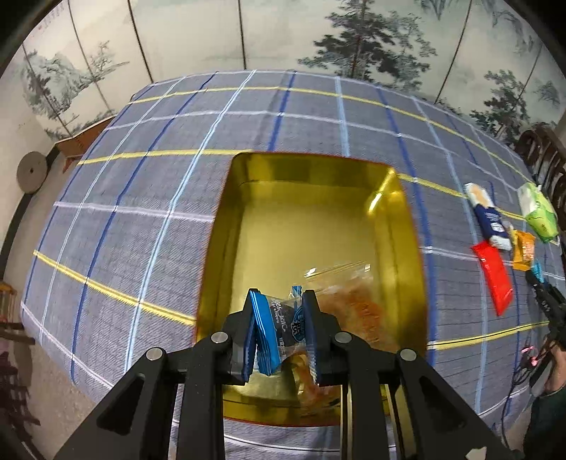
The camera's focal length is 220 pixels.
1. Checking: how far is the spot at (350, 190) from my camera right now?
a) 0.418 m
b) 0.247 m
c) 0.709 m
b
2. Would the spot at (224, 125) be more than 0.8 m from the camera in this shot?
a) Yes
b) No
b
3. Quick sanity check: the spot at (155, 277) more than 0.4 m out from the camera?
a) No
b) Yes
a
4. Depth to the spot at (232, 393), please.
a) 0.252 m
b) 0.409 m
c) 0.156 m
c
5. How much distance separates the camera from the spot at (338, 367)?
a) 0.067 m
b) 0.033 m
a
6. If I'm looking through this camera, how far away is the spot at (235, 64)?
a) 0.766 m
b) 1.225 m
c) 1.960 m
a
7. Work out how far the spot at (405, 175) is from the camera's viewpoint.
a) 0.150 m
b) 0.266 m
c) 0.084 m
b
